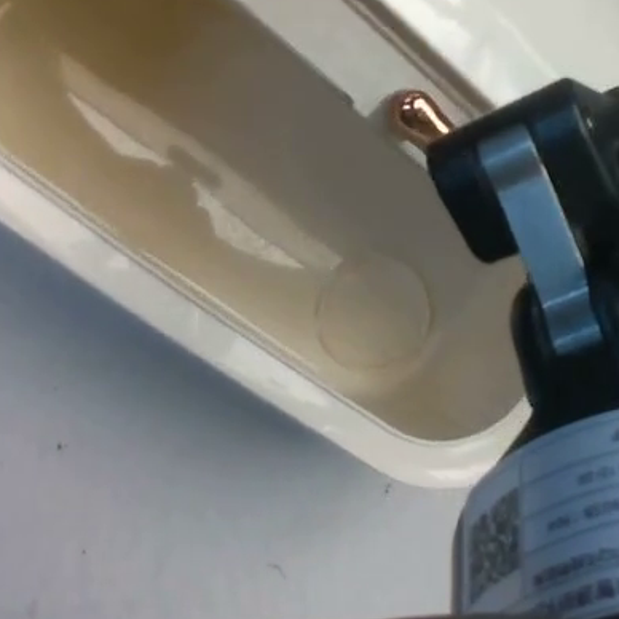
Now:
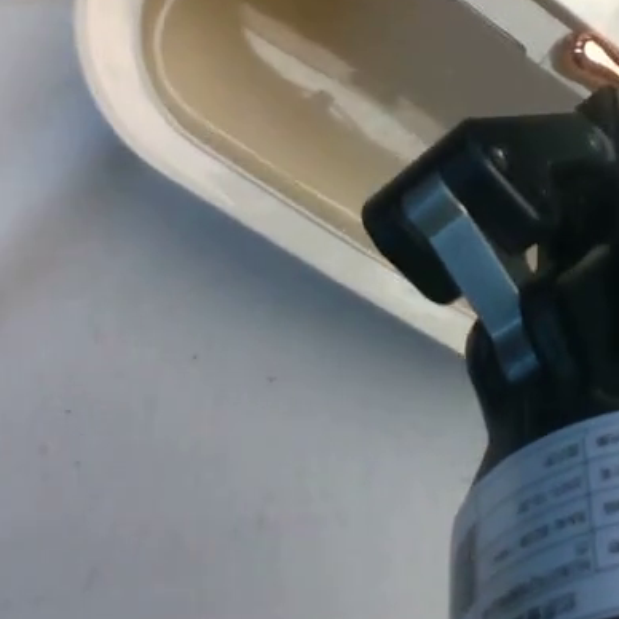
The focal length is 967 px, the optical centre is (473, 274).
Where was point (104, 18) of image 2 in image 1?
out of view
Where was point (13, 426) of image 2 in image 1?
out of view
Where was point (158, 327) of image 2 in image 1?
out of view
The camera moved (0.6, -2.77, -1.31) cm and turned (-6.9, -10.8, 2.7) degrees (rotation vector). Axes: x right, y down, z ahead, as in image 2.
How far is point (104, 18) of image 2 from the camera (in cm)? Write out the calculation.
In image 1: out of view, so can't triangulate
Depth ≈ 39.3 cm
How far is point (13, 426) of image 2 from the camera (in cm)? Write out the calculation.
In image 1: out of view, so can't triangulate
Depth ≈ 53.7 cm
